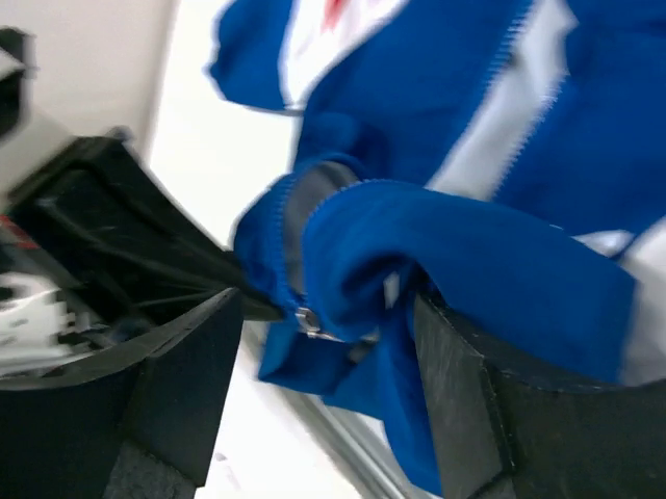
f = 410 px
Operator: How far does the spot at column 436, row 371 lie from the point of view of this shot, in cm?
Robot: The camera is 11.3 cm from the spot at column 436, row 371.
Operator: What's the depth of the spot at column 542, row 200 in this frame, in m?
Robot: About 0.203 m from the camera.
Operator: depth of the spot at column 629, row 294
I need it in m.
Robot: Looks like 0.149 m.
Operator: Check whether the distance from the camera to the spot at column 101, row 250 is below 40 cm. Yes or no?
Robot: Yes
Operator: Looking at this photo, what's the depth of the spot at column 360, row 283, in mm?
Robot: Around 156 mm.
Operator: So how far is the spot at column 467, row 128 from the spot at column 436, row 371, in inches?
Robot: Roughly 6.6 in.
